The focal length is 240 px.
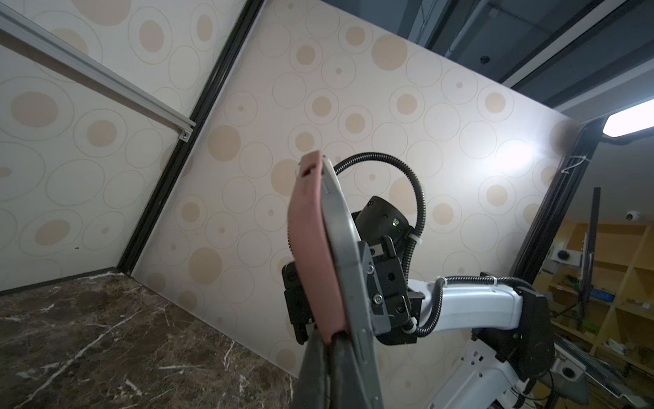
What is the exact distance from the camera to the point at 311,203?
8.2cm

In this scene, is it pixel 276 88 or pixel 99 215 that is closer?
pixel 99 215

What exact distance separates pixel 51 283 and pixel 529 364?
2.997ft

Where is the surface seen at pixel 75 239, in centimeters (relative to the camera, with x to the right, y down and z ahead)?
(-59.0, 7.7, 56.6)

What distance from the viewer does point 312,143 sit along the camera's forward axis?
724 mm

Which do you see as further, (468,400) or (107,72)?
(107,72)

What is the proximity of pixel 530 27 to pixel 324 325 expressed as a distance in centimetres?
359.0

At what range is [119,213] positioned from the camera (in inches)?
25.44

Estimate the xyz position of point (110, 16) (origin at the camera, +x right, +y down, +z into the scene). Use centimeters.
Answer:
(-39.9, -32.4, 44.5)

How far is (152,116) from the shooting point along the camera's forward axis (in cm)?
61.1

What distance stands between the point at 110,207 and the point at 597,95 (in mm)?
2977

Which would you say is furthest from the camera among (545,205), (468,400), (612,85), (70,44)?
(612,85)

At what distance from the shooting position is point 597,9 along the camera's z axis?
1.335 m

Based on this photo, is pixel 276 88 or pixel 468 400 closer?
pixel 468 400

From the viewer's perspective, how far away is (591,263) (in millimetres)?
496

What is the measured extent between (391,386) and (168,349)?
22.92 inches

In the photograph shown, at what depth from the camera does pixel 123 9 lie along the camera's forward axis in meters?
0.459

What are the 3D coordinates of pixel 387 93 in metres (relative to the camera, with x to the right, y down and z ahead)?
(0.180, -0.309, 0.716)

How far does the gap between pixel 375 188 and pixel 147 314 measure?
0.651 meters

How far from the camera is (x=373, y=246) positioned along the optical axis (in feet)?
0.696

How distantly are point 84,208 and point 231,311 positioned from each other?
1.406ft

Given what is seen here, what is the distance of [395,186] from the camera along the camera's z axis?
700mm

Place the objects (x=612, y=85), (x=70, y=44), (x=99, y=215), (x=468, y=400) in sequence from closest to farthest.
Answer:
(x=468, y=400) < (x=70, y=44) < (x=99, y=215) < (x=612, y=85)
